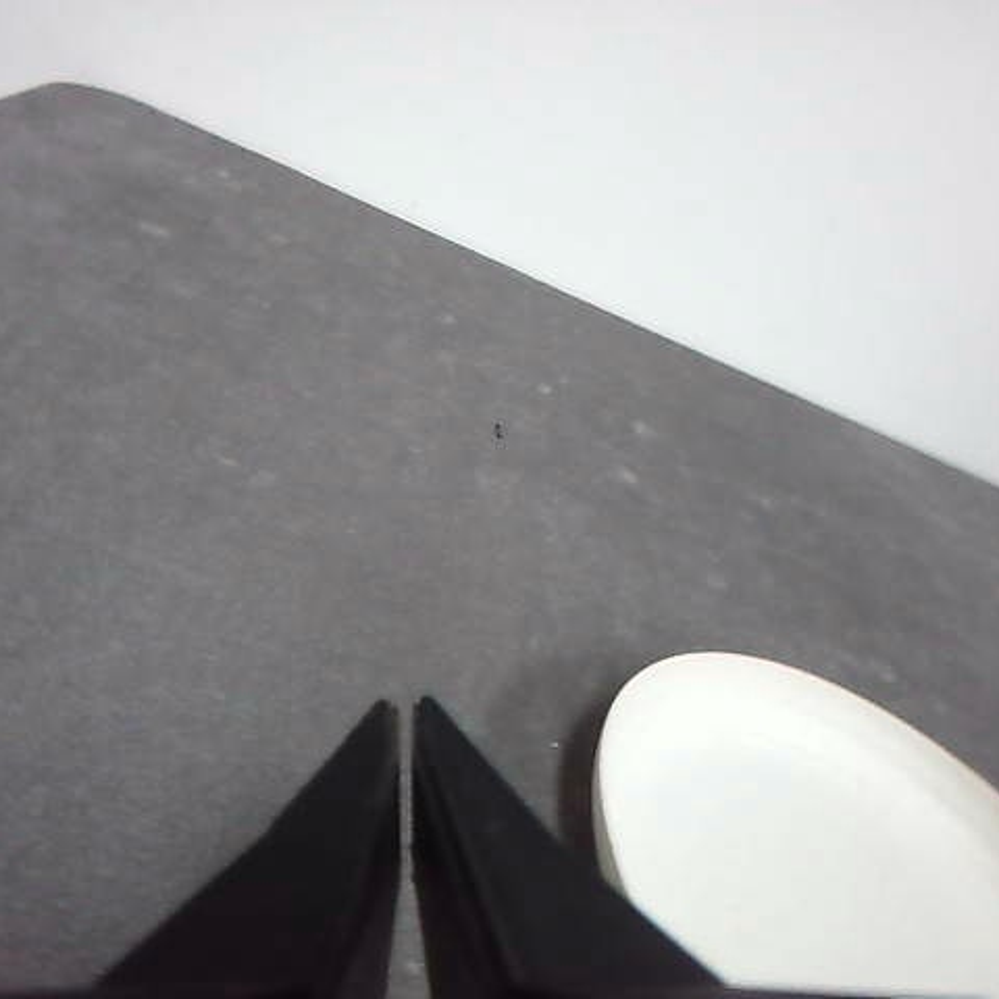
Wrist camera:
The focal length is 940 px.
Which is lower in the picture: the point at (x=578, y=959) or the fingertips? The point at (x=578, y=959).
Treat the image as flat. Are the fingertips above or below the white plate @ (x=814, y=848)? Above.
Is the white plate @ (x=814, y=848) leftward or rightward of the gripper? Right.
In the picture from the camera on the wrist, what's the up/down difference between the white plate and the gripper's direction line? Down 15.2cm.
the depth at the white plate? Approximately 32.2cm.
